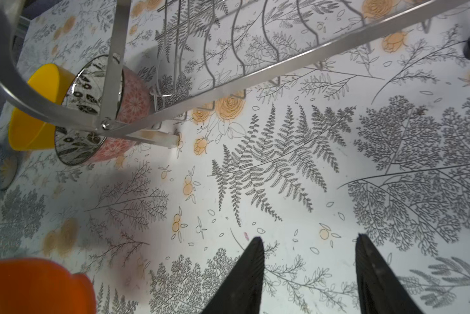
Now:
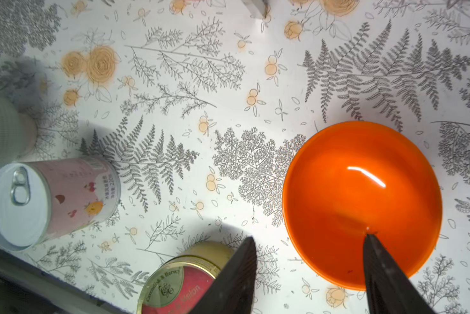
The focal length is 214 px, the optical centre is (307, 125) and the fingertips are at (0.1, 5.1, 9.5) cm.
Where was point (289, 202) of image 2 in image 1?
out of view
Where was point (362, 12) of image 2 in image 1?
[250, 107]
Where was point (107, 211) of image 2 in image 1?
out of view
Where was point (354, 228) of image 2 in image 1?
out of view
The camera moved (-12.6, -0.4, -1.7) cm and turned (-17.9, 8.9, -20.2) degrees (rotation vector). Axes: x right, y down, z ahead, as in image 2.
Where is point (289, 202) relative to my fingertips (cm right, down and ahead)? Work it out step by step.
Match in image 1: out of view, so can't triangulate
Depth by eye: about 16.6 cm
Right of the camera: about -1.4 cm
Down from the camera: about 5.6 cm
Offset = (right, down, depth) - fingertips = (-1.4, 5.6, 16.6) - (0.1, 5.1, 9.5) = (-1.5, 0.5, 7.1) cm
Is that point where the fingertips would close? no
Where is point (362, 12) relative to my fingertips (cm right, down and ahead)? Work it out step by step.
Match in image 1: (250, 107)
Lens distortion: small
Without the rotation = (250, 107) rotated by (17.9, -8.9, 20.2) degrees = (230, 5)
Shift in x = 230 - 362 = -132 px
Pixels from centre = 230 - 307 = -77 px
Depth = (focal length * move right - pixels from centre * move ahead) / shift = (214 * (-12.6) - (-77) * (-1.7)) / (-132) = (-2696.4 - 130.9) / (-132) = -2827.3 / (-132) = 21.4 cm
Right of the camera: about 5.6 cm
Down from the camera: about -10.4 cm
Offset = (right, down, depth) - fingertips = (5.6, -10.4, 21.4) - (0.1, 5.1, 9.5) = (5.5, -15.5, 11.9) cm
Is that point where the fingertips would close? no
